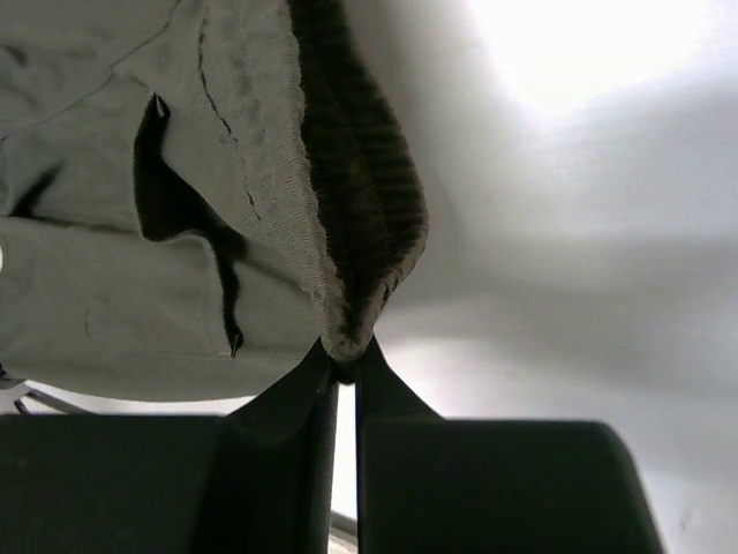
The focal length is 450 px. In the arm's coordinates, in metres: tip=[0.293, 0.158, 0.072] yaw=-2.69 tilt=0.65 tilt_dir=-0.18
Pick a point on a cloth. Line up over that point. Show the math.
Cloth: pixel (213, 207)
Where the gripper would land: (428, 263)
Gap right in the picture ≈ -0.102 m
Gap up in the picture ≈ 0.013 m
Picture right, in the arm's axes = (cos(yaw), sin(yaw)) = (cos(-2.69), sin(-2.69)) = (-0.900, -0.436)
Picture up, in the arm's axes = (-sin(yaw), cos(yaw)) = (0.436, -0.900)
Move = gap right × picture right + gap up × picture up = -0.102 × (-0.900, -0.436) + 0.013 × (0.436, -0.900) = (0.097, 0.033) m
New position = tip + move = (0.293, 0.158) + (0.097, 0.033) = (0.390, 0.191) m
Length of the move = √(0.097² + 0.033²) = 0.102 m
Lined up before the move (within 0.02 m)? 0.102 ≥ 0.02, so no
